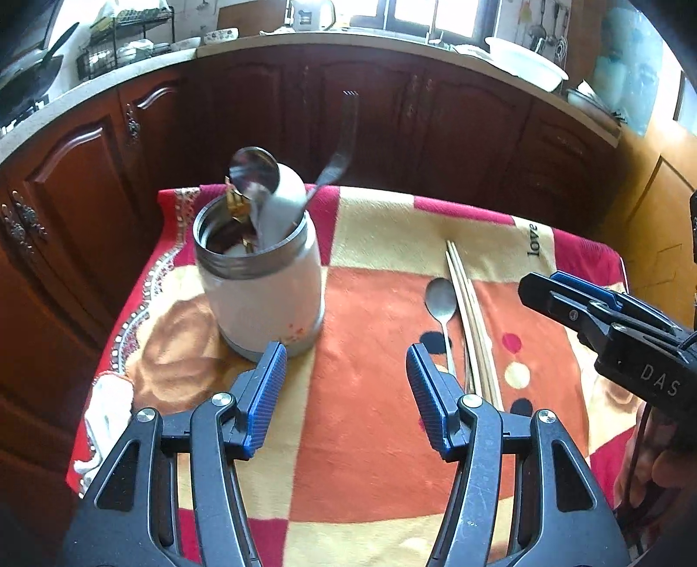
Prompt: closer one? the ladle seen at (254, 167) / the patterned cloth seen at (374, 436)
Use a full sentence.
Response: Of the ladle seen at (254, 167) and the patterned cloth seen at (374, 436), the shallower in depth is the ladle.

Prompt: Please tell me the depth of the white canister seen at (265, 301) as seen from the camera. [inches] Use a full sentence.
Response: In this image, the depth of the white canister seen at (265, 301) is roughly 6.9 in.

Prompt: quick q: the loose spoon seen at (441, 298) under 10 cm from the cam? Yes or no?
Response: no

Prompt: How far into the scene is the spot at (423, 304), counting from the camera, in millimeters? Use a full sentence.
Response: In camera coordinates, the spot at (423, 304) has a depth of 291 mm.

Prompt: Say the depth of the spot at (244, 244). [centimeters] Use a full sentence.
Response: The camera sees the spot at (244, 244) at a depth of 20.2 cm.

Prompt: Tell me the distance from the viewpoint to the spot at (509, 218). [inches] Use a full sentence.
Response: The spot at (509, 218) appears at a camera distance of 13.0 in.

